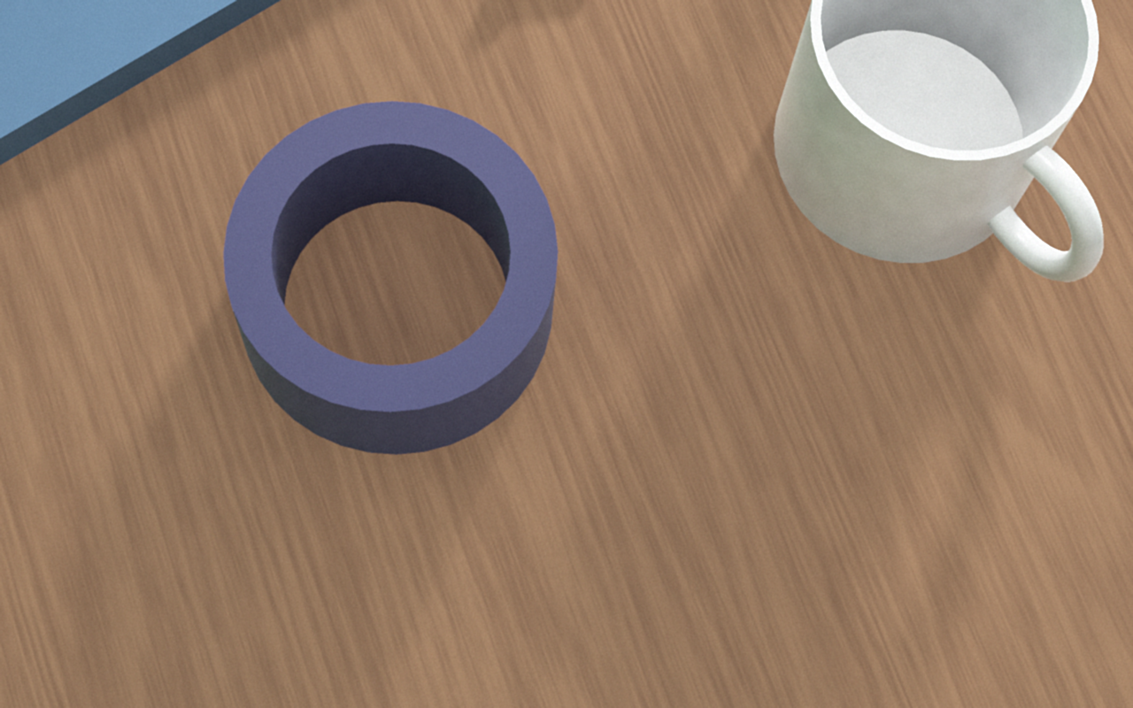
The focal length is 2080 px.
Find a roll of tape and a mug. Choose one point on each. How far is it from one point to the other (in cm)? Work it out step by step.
Roll of tape: pixel (368, 173), depth: about 69.5 cm
Mug: pixel (944, 103), depth: about 73.6 cm
Offset across the image: about 20.2 cm
Depth offset = 73.6 - 69.5 = 4.1 cm
Total distance = sqrt(offset across the image^2 + depth offset^2) = sqrt(20.2^2 + 4.1^2) = 20.6 cm
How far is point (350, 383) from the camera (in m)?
0.648
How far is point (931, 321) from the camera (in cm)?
71.4
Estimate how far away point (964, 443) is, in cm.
70.0
